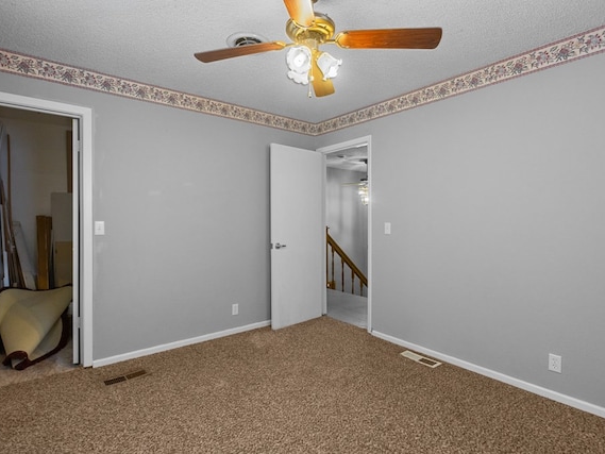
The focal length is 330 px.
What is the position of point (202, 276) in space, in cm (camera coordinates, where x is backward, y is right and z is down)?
(-330, -101, 50)

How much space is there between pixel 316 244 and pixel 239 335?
1.38 m

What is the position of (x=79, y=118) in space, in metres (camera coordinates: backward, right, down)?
(-2.67, -1.83, -0.89)

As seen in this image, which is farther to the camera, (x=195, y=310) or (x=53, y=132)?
(x=53, y=132)

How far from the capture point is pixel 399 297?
3269mm

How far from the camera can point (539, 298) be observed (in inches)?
93.0

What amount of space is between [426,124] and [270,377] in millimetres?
2564

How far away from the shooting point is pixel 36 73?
96.3 inches

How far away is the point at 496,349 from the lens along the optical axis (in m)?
2.57

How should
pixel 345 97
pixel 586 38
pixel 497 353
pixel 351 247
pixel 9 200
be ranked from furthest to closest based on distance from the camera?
pixel 351 247 > pixel 9 200 > pixel 345 97 > pixel 497 353 > pixel 586 38

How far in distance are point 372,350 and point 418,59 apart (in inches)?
98.4

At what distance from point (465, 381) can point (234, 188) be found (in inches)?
107

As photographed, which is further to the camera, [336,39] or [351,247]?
[351,247]

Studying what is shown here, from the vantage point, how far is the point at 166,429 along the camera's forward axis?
194 cm

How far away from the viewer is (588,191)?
214 cm

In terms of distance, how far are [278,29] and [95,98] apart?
169cm

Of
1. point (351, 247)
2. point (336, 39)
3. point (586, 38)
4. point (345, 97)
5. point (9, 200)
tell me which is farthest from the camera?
point (351, 247)

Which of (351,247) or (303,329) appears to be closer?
(303,329)

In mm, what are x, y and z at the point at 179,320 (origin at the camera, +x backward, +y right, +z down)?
(-3160, -1190, 903)

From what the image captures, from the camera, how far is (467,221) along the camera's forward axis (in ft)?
9.03

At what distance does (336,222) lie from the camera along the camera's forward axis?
23.7 feet

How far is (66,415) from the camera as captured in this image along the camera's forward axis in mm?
2063

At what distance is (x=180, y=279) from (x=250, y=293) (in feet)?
2.67
